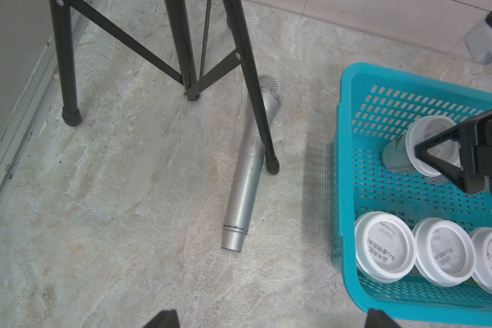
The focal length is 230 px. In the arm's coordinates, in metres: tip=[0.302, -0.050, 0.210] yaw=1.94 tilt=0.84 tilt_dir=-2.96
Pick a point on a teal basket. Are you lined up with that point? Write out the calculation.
Teal basket: pixel (340, 183)
Spot straight below the gripper: (242, 289)
Offset right in the image ≈ 0.086 m
Offset up in the image ≈ 0.093 m
Image right, in the arm's axes = (cos(yaw), sin(yaw)) = (cos(1.94), sin(1.94)) = (-0.361, 0.933)
Image up, in the arm's axes = (-sin(yaw), cos(yaw)) = (-0.933, -0.361)
Move = offset right · image right + offset up · image up = 0.086 · (-0.361, 0.933) + 0.093 · (-0.933, -0.361) = (-0.118, 0.047) m
Goal = tip + move = (0.302, -0.050) + (-0.118, 0.047) = (0.184, -0.003) m
Length of the move = √((-0.118)² + 0.047²) = 0.127 m
Lined up (within 0.02 m)? 0.127 ≥ 0.02, so no
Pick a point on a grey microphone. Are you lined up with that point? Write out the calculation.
Grey microphone: pixel (249, 169)
Spot straight below the gripper: (242, 289)
Offset right in the image ≈ 0.001 m
Offset up in the image ≈ 0.131 m
Image right, in the arm's axes = (cos(yaw), sin(yaw)) = (cos(1.94), sin(1.94)) = (-0.361, 0.933)
Image up, in the arm's axes = (-sin(yaw), cos(yaw)) = (-0.933, -0.361)
Move = offset right · image right + offset up · image up = 0.001 · (-0.361, 0.933) + 0.131 · (-0.933, -0.361) = (-0.123, -0.046) m
Goal = tip + move = (0.302, -0.050) + (-0.123, -0.046) = (0.179, -0.096) m
Length of the move = √((-0.123)² + (-0.046)²) = 0.131 m
Lined up (within 0.02 m)? 0.131 ≥ 0.02, so no
